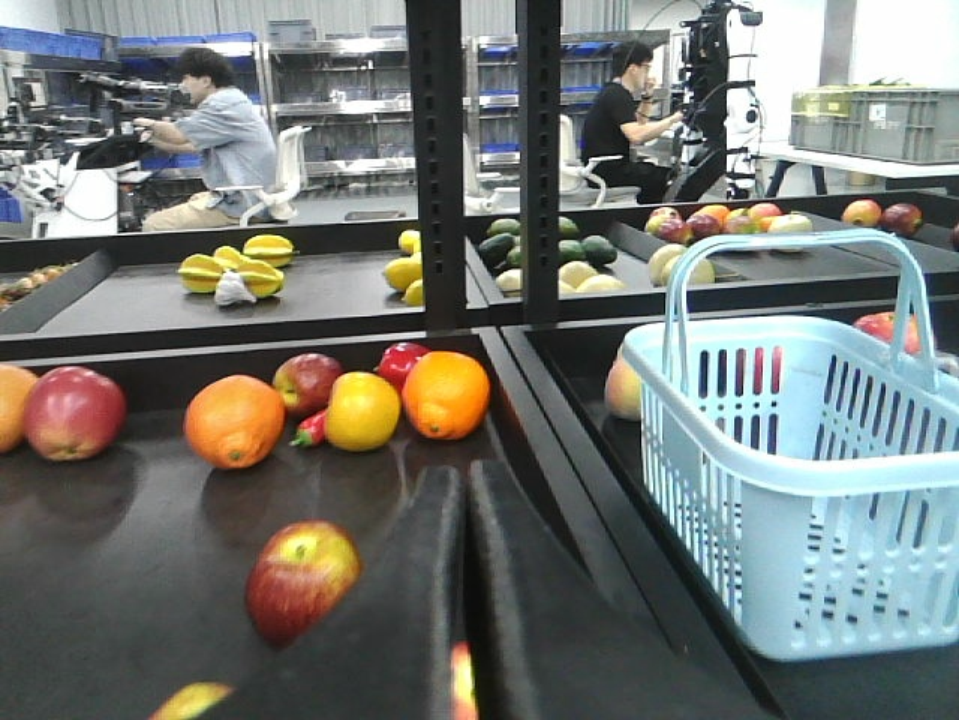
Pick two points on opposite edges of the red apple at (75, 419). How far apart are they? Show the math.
True size ≈ 9.5 cm
Edges: (75, 366), (75, 459)
Size in the image = 459 - 366 = 93 px
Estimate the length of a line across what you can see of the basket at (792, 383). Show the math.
True size ≈ 26.9 cm
Edges: (778, 236), (818, 657)
Size in the image = √((818 - 778)² + (657 - 236)²) = 423 px
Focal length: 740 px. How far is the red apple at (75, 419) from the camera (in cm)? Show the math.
Depth = focal length × true size / size in the image = 740 × 9.5 / 93 = 75.6 cm
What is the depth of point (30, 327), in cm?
120.1
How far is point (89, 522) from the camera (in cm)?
66.3
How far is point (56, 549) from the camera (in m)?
0.625
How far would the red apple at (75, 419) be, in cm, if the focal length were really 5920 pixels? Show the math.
Depth = focal length × true size / size in the image = 5920 × 9.5 / 93 = 604.7 cm
